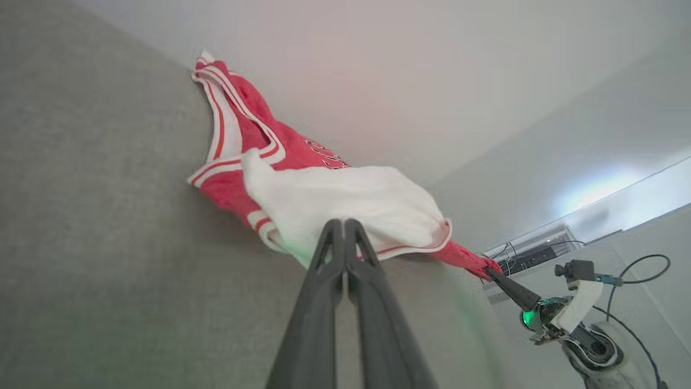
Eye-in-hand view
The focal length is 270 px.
Q1. I'd like the distance from the camera to the spot at (139, 335).
A1. Approx. 12.8 centimeters

Q2. Of the spot at (57, 270) and the spot at (166, 192), which one is farther from the camera?
A2. The spot at (166, 192)

Q3. Is the distance from the camera to the spot at (214, 364) greater than the distance to the spot at (59, 45)? Write 1 for yes and 0 for no.
A3. 0

Q4. From this vantage point, how far off is the spot at (291, 271)?
A4. Approx. 22.4 centimeters

Q5. Is distance camera to the spot at (84, 351) smaller than 7 centimeters? Write 1 for yes and 0 for no.
A5. 0

Q6. Estimate the real-world distance between the spot at (84, 351) and the spot at (57, 270).
A6. Approx. 4.0 centimeters

